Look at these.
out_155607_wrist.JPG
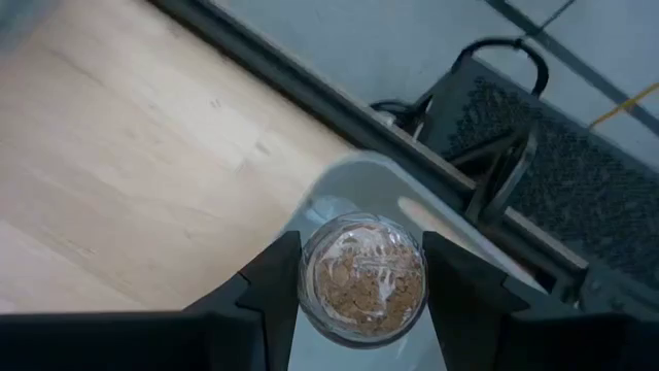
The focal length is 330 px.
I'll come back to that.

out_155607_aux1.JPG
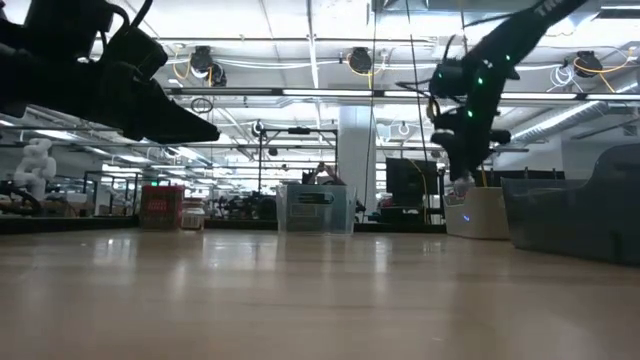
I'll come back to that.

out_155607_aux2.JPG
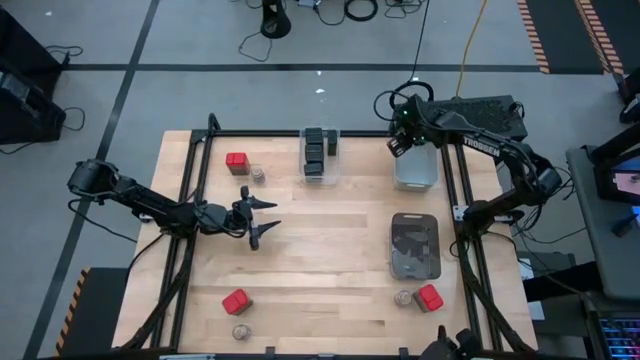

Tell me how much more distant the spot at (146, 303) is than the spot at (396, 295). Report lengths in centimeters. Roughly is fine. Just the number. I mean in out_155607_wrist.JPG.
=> 11
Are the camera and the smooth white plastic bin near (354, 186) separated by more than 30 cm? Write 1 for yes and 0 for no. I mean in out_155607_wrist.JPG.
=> 0
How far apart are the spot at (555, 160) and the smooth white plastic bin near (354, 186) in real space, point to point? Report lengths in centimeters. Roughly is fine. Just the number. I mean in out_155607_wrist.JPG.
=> 62
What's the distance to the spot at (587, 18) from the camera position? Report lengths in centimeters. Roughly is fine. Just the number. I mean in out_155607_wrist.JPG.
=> 145
